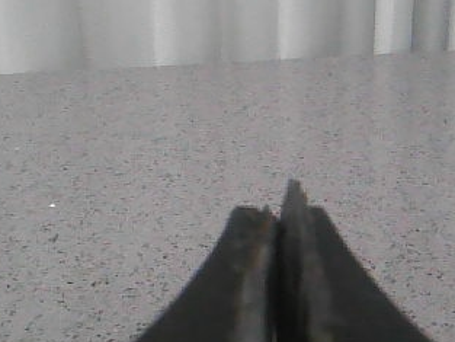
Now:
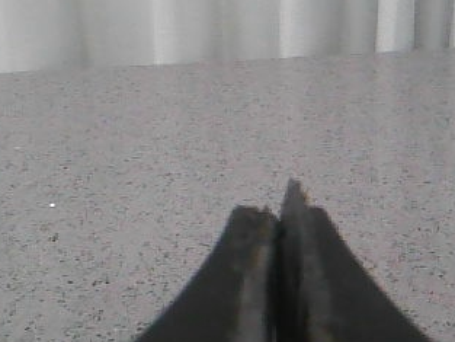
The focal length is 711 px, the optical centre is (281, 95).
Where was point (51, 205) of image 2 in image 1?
[51, 206]
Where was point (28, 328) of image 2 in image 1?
[28, 328]
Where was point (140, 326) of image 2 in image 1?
[139, 327]
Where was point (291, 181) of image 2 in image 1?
[291, 181]
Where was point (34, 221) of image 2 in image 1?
[34, 222]
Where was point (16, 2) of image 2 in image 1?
[16, 3]
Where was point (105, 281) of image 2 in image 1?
[105, 282]
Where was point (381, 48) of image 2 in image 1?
[379, 50]
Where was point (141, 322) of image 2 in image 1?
[141, 322]
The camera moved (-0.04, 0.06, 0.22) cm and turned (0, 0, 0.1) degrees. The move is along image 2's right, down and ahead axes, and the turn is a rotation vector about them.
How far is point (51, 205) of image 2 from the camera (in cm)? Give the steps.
In image 1: (51, 206)
Lens distortion: small
With the camera's turn undone = (51, 206) rotated by (0, 0, -0.1) degrees = (51, 206)
Shift in y = 206 - 205 = 1 px, too small to triangulate
Depth by eye: about 48.3 cm
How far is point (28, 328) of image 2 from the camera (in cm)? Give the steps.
In image 1: (28, 328)
Lens distortion: small
With the camera's turn undone = (28, 328) rotated by (0, 0, -0.1) degrees = (28, 328)
Shift in x = 28 - 28 = 0 px, too small to triangulate
Depth by eye: about 36.9 cm
